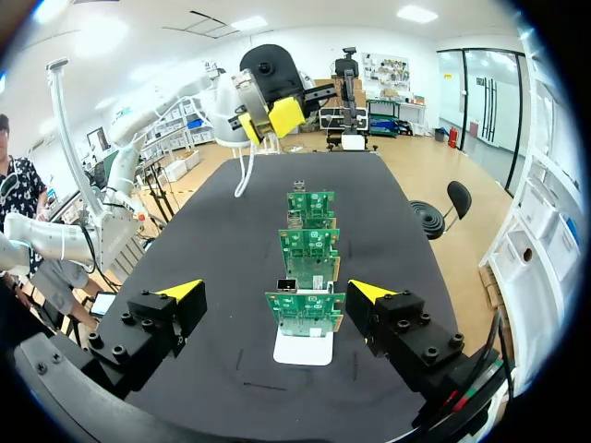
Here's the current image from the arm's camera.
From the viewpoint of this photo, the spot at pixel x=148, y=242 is 1103 mm away.
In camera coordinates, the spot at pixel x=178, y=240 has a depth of 449 mm.
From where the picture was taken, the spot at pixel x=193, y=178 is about 2797 mm away.
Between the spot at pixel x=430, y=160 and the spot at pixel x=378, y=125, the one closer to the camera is the spot at pixel x=430, y=160.
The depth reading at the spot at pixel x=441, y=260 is 1039 mm.
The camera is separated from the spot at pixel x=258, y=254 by 384 mm.
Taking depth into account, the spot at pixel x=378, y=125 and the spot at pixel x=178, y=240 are 3902 mm apart.
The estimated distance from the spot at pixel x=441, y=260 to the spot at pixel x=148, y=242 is 2086 mm.
